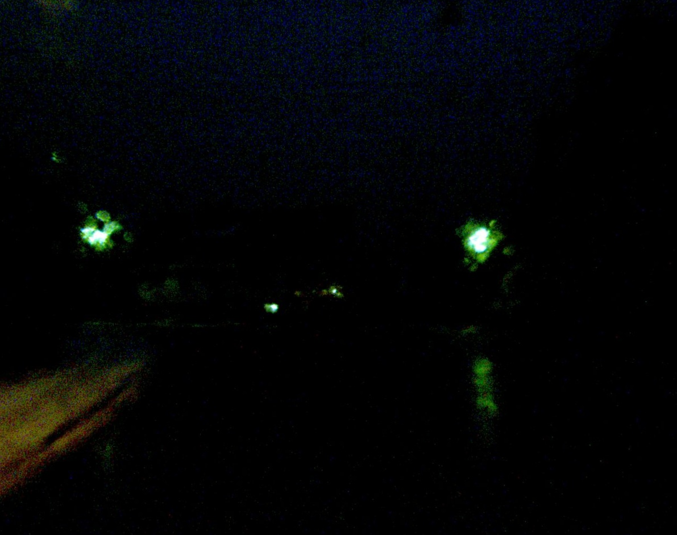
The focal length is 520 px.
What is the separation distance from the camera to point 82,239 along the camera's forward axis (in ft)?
136

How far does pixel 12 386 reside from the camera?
8425mm

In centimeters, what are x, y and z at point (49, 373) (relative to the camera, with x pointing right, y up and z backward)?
(-625, -228, -1060)

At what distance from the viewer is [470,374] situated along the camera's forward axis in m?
10.9

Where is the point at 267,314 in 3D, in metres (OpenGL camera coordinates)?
(-5.35, -3.62, -38.65)

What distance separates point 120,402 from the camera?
27.8ft

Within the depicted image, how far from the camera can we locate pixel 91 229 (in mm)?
45185

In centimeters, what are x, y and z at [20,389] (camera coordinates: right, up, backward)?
(-569, -218, -874)

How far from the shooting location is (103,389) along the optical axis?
359 inches

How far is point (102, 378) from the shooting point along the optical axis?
34.4 ft

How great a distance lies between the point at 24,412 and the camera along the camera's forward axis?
685 centimetres

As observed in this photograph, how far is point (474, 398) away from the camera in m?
8.29

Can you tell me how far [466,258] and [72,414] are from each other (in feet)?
182
